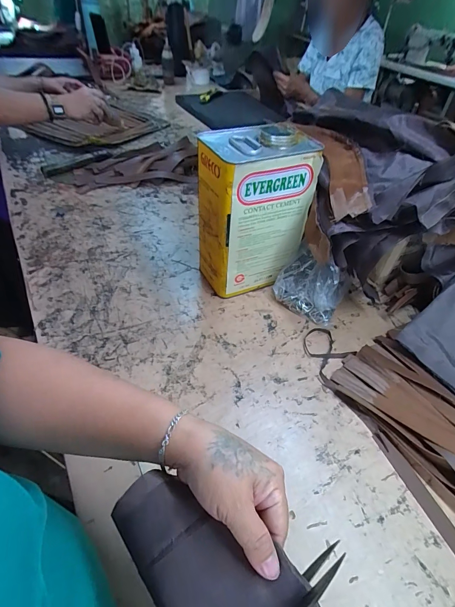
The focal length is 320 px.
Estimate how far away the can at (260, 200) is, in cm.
52.0
